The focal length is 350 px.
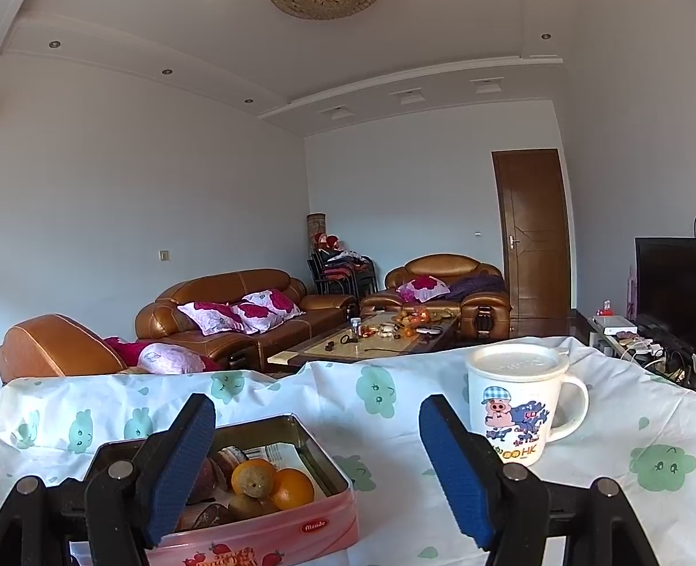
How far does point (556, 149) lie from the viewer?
12.070 ft

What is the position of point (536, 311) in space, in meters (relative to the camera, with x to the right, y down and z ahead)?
(2.404, 0.325, 3.993)

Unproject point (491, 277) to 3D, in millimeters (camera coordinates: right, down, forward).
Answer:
(1577, -83, 3633)

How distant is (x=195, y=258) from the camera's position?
3093mm

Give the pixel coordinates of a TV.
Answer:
[670,287]

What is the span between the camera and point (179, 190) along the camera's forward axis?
2958 millimetres

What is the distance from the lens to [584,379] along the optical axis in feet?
1.033

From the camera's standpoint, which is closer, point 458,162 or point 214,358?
point 214,358

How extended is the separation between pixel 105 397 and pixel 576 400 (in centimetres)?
53.9

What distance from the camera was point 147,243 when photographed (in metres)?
2.609

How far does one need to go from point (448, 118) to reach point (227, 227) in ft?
10.231

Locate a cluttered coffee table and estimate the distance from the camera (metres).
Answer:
(369,343), 1.938 metres

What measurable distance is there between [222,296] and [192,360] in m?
1.627

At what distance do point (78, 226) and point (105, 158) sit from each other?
2.075ft

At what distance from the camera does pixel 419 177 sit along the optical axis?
4.367 meters

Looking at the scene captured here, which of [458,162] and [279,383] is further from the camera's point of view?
[458,162]

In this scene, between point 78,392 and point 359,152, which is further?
point 359,152

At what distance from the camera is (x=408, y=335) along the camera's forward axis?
6.616 feet

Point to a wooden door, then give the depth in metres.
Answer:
(533, 237), 3.938 metres

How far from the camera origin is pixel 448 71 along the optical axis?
10.440 feet
